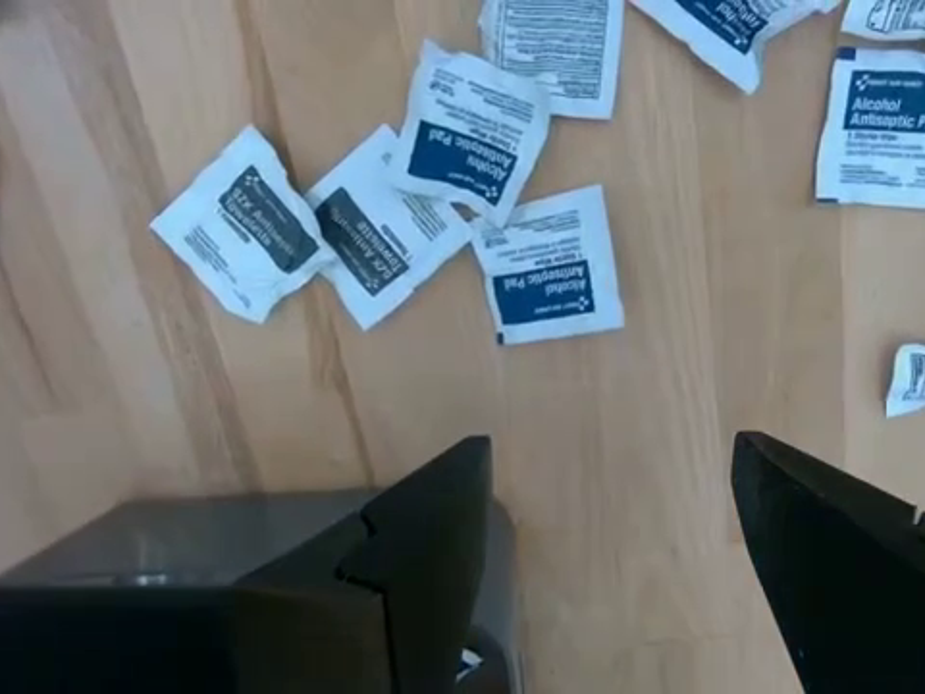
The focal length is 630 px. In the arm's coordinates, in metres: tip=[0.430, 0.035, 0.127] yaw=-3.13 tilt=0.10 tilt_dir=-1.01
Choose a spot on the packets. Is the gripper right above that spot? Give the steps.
Packets: pixel (552, 268)
Where the gripper would land: (595, 315)
Gap right in the picture ≈ -0.016 m
Gap up in the picture ≈ 0.017 m
Picture right, in the arm's axes = (cos(yaw), sin(yaw)) = (cos(-3.13), sin(-3.13)) = (-1.000, -0.012)
Picture up, in the arm's axes = (-sin(yaw), cos(yaw)) = (0.012, -1.000)
Move = gap right · picture right + gap up · picture up = -0.016 · (-1.000, -0.012) + 0.017 · (0.012, -1.000) = (0.016, -0.017) m
Target = tip + move = (0.430, 0.035) + (0.016, -0.017) = (0.446, 0.018) m
Length of the move = √(0.016² + (-0.017)²) = 0.023 m
Lined up (within 0.02 m)? 0.023 ≥ 0.02, so no
